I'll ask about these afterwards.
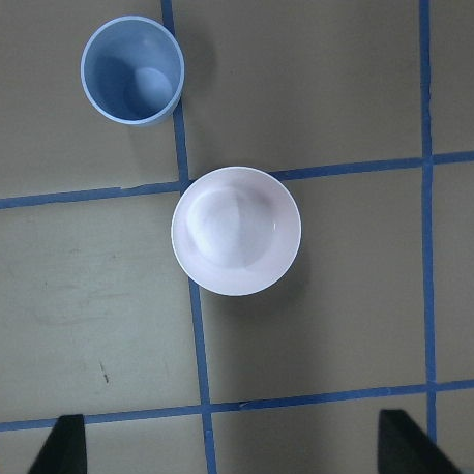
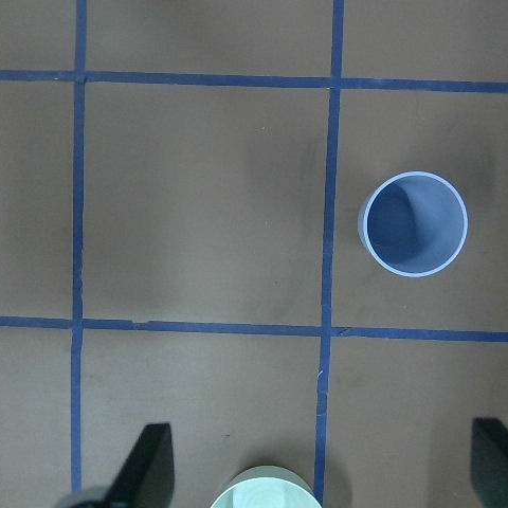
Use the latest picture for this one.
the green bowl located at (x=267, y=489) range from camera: 49.4 cm
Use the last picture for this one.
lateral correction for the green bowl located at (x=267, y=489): left: 2.9 cm
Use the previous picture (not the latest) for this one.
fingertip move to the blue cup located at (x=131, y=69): left: 6.9 cm, up: 19.8 cm, forward: 32.0 cm
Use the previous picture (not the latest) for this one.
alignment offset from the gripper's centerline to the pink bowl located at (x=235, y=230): right: 3.2 cm, up: 4.3 cm
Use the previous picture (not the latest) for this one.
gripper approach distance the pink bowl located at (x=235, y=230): 33.0 cm
